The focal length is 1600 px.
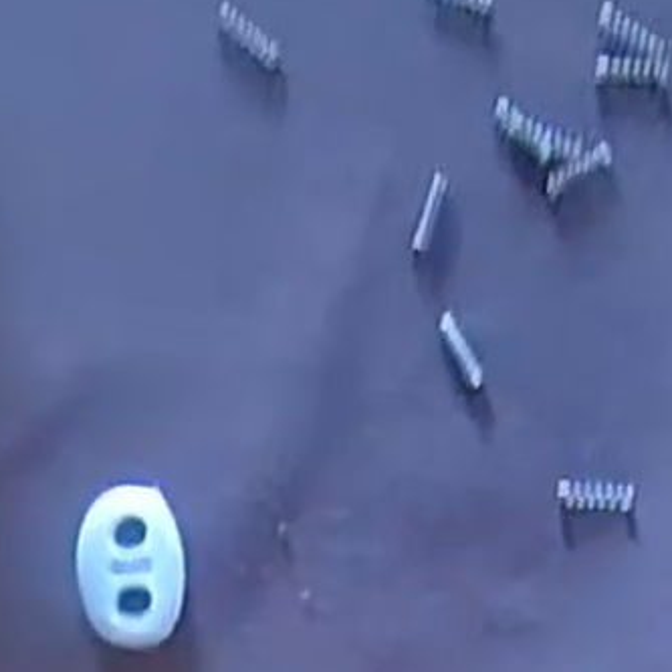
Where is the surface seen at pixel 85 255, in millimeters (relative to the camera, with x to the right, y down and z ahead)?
(-38, -12, 251)

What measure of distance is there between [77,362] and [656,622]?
96mm

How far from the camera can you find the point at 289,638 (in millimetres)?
238

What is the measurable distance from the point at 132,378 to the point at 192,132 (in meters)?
0.040

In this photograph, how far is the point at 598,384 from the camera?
245 mm

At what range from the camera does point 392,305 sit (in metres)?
0.249

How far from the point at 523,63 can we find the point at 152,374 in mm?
75

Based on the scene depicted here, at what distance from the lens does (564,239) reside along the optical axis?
0.251m

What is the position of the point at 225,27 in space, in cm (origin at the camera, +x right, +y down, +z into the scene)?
(-1.7, -4.8, 25.8)

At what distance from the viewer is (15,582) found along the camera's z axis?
9.50 inches

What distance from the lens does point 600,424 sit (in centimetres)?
24.3

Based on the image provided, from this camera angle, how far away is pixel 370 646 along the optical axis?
0.777 feet

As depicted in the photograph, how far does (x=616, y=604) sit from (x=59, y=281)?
0.097m

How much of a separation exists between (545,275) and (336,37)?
50 mm

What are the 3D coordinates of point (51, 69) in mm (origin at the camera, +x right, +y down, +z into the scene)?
(-43, -40, 255)

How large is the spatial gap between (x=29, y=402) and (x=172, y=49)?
0.060 m

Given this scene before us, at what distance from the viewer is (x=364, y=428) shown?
24.5 cm

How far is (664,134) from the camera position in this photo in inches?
9.94
